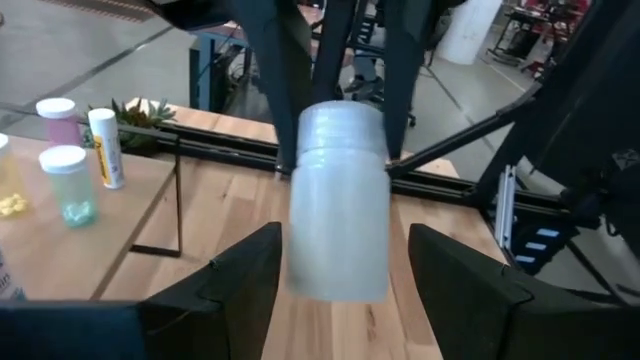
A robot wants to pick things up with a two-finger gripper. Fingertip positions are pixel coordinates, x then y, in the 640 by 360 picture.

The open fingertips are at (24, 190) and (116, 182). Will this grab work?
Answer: Yes

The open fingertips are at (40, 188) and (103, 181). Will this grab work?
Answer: Yes

